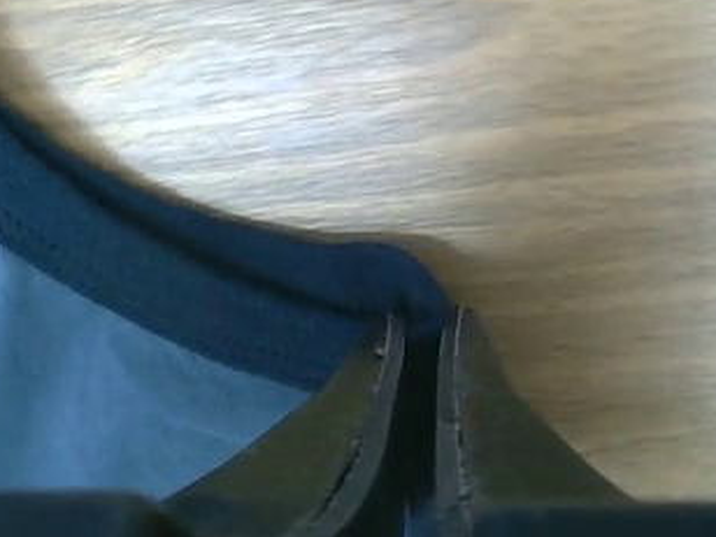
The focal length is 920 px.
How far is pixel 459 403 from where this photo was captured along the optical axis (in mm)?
102

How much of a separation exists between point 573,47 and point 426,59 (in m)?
0.023

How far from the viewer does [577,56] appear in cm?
13.6

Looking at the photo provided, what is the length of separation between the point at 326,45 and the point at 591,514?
0.399 feet

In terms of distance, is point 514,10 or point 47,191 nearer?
point 514,10

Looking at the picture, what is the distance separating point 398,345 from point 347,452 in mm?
38

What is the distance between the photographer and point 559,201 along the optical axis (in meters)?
0.143

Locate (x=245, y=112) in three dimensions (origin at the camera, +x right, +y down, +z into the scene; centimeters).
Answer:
(-1.8, -2.6, 15.2)

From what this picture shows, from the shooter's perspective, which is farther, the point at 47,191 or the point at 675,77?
the point at 47,191

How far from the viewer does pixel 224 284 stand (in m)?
0.156

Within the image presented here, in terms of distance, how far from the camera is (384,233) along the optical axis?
0.152 metres

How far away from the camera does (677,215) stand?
13.9cm

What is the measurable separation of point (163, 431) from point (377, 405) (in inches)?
3.04

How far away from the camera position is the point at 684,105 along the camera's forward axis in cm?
13.4

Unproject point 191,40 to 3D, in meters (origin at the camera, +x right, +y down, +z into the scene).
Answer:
(-0.027, -0.037, 0.151)

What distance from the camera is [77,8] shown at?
15.5cm

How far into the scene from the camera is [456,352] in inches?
4.77

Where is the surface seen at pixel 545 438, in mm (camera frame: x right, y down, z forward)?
(19, 17, 91)

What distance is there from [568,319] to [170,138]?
0.073 m

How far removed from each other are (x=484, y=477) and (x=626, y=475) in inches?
3.20
